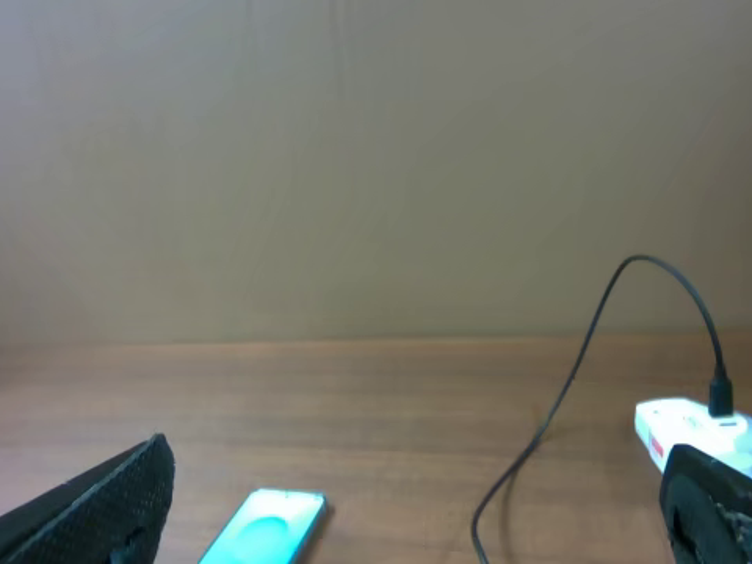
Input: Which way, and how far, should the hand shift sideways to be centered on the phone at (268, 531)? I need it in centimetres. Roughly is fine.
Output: Looks like 11 cm to the left.
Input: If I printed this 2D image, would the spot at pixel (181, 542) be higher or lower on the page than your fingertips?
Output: In the 2D image, the spot at pixel (181, 542) appears lower than the fingertips.
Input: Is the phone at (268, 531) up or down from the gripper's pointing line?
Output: It's down.
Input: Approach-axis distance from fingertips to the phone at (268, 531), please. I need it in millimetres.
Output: 185 mm in the pointing direction.
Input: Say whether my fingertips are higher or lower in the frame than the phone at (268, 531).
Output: In the frame, the fingertips appear higher than the phone at (268, 531).
